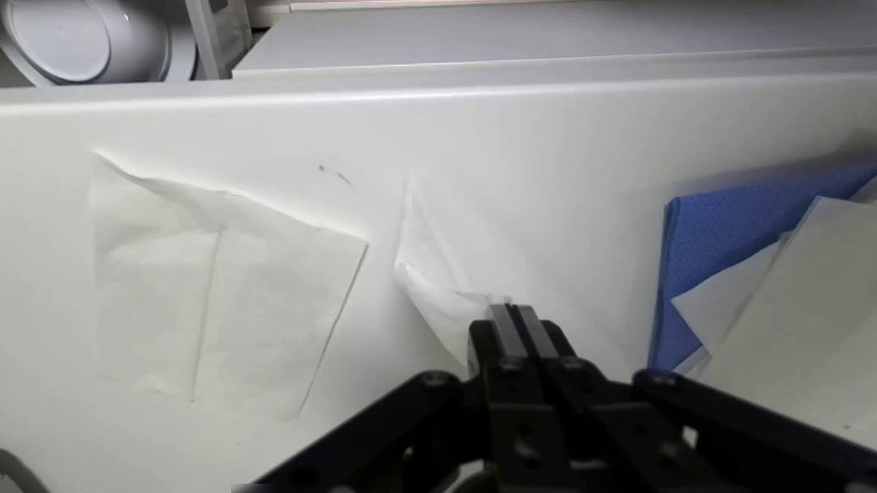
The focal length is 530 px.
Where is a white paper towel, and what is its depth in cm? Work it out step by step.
Location: (225, 277)
Endpoints: (95, 266), (333, 328)
Apparent size = √((333 − 95)² + (328 − 266)²) = 246 px
Actual size ≈ 15.4 cm
Depth = focal length × actual size ÷ apparent size = 530 × 15.4 ÷ 246 = 33.2 cm
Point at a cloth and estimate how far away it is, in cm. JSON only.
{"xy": [723, 223], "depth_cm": 30.0}
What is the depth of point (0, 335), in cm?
36.7
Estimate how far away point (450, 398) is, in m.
0.11
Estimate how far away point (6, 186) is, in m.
0.30
